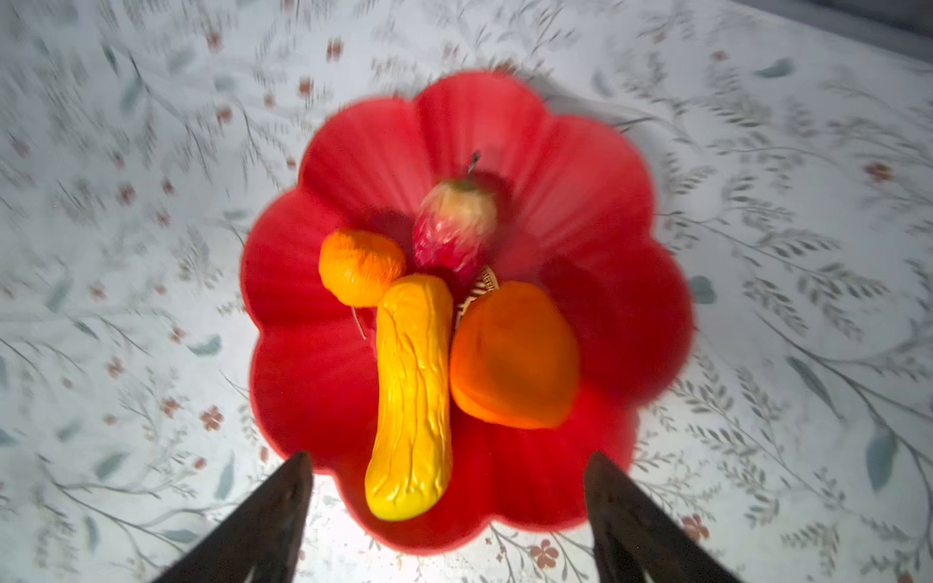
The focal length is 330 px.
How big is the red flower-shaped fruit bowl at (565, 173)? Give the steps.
Real size ≈ 24.1 cm
Opposite edges: (350, 512), (566, 116)
Apparent size = √((566 − 350)² + (512 − 116)²) = 451 px
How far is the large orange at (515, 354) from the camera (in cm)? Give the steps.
Real size ≈ 6.5 cm
Opposite edges: (452, 346), (578, 362)
Apparent size = √((578 − 452)² + (362 − 346)²) = 127 px
Depth = focal length × real size ÷ apparent size = 330 × 6.5 ÷ 127 = 16.9 cm
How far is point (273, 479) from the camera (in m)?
0.080
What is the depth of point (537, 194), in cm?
22.3
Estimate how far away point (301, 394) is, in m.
0.200
